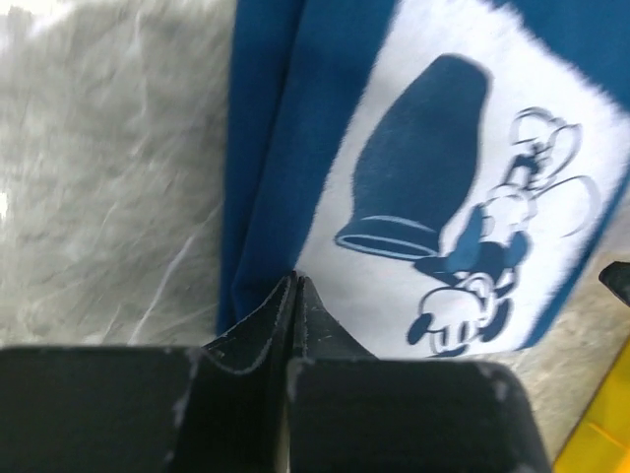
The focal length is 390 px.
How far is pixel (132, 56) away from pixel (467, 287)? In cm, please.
About 16.7 cm
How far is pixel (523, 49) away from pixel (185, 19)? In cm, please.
About 12.7 cm
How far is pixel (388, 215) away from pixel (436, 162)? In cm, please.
About 2.9 cm
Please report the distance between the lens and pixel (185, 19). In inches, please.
About 4.5 in
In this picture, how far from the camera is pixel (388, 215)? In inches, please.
About 6.2 in
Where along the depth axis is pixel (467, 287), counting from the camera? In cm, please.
About 18.7 cm
